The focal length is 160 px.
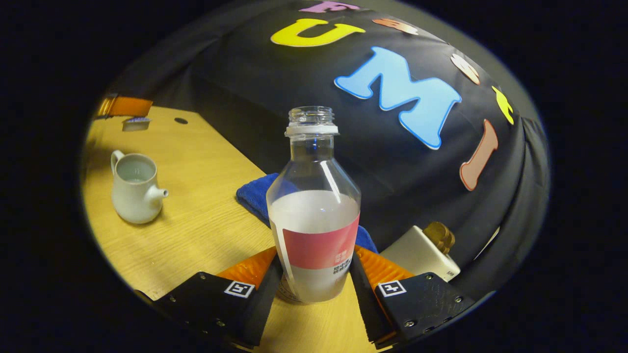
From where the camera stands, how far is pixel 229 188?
29.6cm

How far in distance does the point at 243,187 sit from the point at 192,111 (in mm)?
517

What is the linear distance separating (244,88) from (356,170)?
47.1 centimetres

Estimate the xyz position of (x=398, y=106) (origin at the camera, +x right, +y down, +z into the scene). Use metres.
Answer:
(0.226, -0.228, 0.332)

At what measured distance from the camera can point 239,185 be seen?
1.073 feet

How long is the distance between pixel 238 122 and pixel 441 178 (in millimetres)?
658

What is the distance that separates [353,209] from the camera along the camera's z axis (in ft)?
0.295

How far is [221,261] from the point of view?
0.481 ft

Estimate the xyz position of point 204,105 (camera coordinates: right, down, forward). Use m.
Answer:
(-0.439, -0.338, 0.426)

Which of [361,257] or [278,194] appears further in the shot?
[361,257]

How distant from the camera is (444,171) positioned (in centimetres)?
34.2

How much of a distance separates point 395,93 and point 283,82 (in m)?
0.327

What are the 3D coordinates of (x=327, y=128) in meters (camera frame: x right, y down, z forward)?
(0.008, -0.036, 0.088)

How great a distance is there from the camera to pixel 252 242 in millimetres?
212

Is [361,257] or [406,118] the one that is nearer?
[361,257]

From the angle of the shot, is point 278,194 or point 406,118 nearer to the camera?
point 278,194

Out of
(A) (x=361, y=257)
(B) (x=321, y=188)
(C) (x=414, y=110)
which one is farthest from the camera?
(C) (x=414, y=110)

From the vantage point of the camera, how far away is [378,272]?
8.5 centimetres

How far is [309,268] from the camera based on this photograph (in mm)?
89

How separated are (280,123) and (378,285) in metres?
0.435

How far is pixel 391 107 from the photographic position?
0.336m

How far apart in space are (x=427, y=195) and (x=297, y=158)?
0.440 meters

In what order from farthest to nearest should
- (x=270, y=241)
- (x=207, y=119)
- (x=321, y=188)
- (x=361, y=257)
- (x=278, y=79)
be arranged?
(x=207, y=119) → (x=278, y=79) → (x=270, y=241) → (x=361, y=257) → (x=321, y=188)
